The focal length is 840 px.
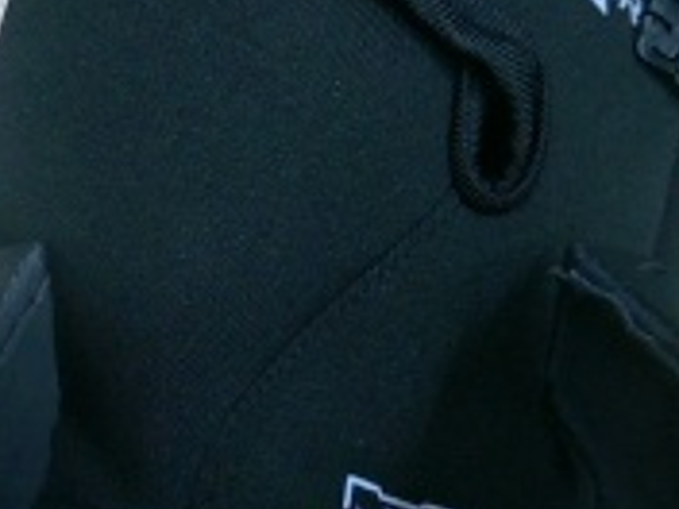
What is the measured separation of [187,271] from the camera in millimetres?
90

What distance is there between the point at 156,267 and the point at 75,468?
0.024m

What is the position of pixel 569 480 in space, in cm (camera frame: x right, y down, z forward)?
(2.6, 2.6, 9.9)

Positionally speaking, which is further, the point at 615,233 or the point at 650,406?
the point at 615,233

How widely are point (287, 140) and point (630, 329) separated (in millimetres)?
39

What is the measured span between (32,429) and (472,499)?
0.049m

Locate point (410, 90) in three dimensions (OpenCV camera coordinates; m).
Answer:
(0.007, -0.018, 0.094)

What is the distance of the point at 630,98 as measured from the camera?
0.106 meters

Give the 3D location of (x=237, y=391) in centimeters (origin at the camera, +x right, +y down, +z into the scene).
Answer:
(-1.1, 1.5, 9.0)

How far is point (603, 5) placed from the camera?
104 millimetres

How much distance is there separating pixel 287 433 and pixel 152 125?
0.120ft

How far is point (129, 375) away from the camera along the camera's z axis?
0.090 m

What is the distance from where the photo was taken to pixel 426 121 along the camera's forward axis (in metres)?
0.095

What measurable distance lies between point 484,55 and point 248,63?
2.6 cm

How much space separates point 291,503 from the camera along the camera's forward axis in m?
0.090

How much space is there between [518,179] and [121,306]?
47mm

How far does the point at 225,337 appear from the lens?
0.090 m

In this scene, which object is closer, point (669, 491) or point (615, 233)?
point (669, 491)

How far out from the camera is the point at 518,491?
97 millimetres

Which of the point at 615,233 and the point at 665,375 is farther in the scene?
the point at 615,233

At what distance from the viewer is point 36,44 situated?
94mm
